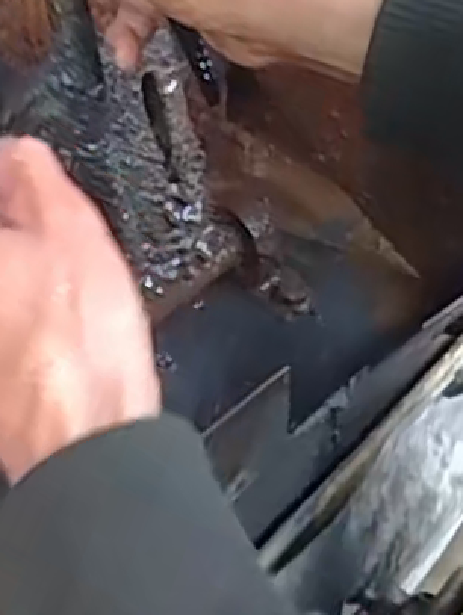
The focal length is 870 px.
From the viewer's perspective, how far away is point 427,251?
59.2 cm

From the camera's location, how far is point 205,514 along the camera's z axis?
0.226 m

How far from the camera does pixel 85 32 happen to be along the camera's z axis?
0.391 meters

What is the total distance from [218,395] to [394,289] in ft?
0.486

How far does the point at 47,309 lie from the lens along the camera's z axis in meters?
0.235

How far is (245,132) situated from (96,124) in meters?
0.285

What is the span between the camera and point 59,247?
0.806ft

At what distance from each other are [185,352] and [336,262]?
0.140 metres

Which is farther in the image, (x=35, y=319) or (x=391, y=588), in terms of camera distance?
(x=391, y=588)

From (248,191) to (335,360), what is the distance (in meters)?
0.167

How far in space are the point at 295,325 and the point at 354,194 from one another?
0.344 feet

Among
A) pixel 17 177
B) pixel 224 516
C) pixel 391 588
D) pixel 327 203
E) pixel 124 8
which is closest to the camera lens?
pixel 224 516

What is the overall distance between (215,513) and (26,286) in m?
0.080

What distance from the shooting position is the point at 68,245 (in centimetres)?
24.7

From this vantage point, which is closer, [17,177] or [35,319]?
[35,319]

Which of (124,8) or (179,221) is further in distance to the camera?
(179,221)

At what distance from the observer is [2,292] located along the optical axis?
233 millimetres

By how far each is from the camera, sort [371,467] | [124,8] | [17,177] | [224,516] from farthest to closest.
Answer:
[371,467] > [124,8] > [17,177] > [224,516]

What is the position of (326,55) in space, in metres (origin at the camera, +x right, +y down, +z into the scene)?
(0.035, -0.095, 0.327)

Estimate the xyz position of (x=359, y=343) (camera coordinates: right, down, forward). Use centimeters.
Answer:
(8.4, 2.4, 58.8)

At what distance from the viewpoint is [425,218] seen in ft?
1.894

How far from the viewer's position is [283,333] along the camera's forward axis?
58.8 centimetres

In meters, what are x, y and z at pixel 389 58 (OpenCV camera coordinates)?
(0.056, -0.089, 0.312)
